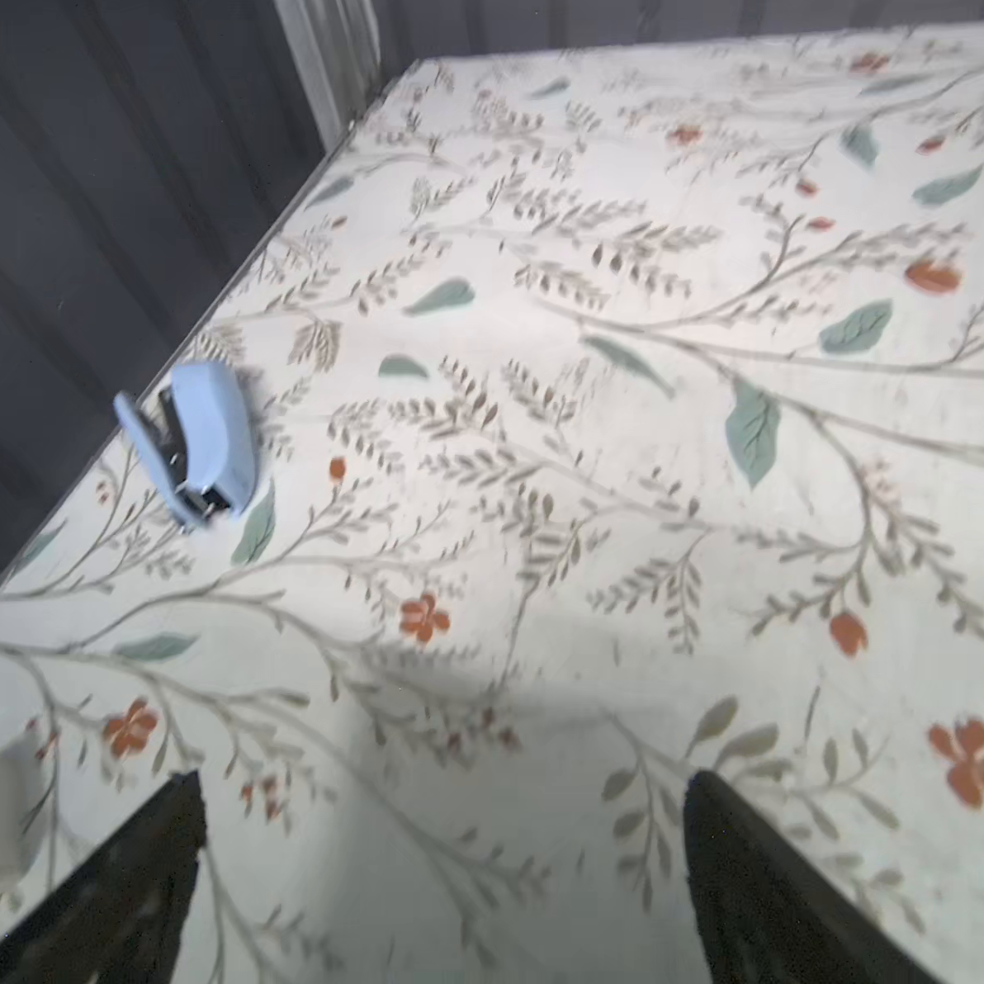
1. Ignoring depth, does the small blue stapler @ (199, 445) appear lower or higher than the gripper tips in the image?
higher
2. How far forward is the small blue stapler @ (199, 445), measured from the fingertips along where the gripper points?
10.9 cm
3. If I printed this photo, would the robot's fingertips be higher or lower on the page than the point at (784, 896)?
higher
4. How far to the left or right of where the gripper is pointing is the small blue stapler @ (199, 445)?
left by 8.0 cm
